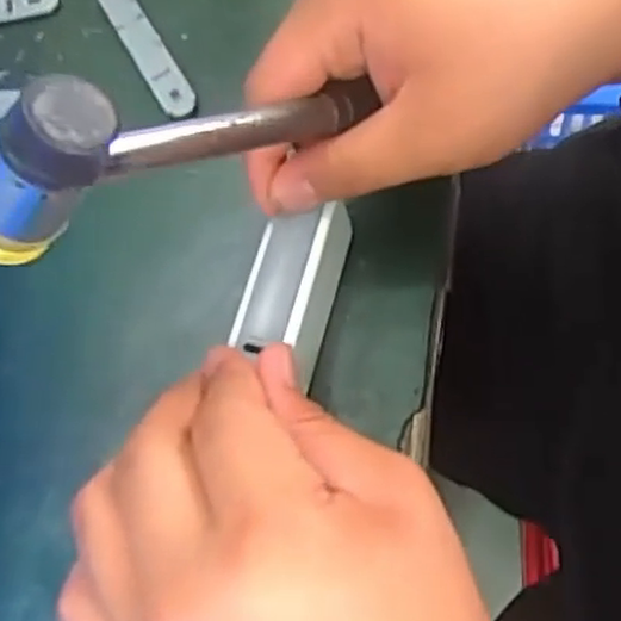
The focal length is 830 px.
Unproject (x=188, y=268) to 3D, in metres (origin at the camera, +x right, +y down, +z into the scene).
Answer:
(-0.050, -0.018, 0.348)

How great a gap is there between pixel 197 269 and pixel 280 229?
57 millimetres

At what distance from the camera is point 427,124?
0.871 ft

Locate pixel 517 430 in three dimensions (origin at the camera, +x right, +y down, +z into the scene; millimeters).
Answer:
(132, 76, 521)

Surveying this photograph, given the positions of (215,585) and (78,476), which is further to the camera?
(78,476)

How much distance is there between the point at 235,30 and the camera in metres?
0.380

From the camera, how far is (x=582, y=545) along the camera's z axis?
0.420m

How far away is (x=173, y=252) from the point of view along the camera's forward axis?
1.151ft

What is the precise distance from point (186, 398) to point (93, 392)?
9.3 centimetres

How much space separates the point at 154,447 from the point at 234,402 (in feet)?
0.085

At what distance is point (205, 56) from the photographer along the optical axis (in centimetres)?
38.0

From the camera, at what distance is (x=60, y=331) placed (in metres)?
0.355

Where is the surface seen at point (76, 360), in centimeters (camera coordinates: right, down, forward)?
(-9.4, 2.0, 35.2)

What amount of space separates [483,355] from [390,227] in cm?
20.0

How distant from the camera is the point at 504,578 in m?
0.623

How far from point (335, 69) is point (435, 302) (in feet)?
0.352

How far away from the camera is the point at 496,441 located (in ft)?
1.731

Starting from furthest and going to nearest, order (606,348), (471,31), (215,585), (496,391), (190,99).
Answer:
(496,391), (606,348), (190,99), (471,31), (215,585)

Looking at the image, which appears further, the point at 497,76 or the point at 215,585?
the point at 497,76

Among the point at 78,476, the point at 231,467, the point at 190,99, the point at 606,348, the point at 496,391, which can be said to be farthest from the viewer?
the point at 496,391

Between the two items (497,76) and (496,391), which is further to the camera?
(496,391)

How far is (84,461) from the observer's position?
33.6 centimetres

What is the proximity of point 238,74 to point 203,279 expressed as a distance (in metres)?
0.099
